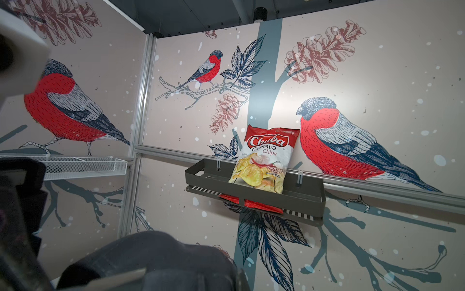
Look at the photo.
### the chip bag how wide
157mm

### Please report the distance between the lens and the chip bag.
484mm

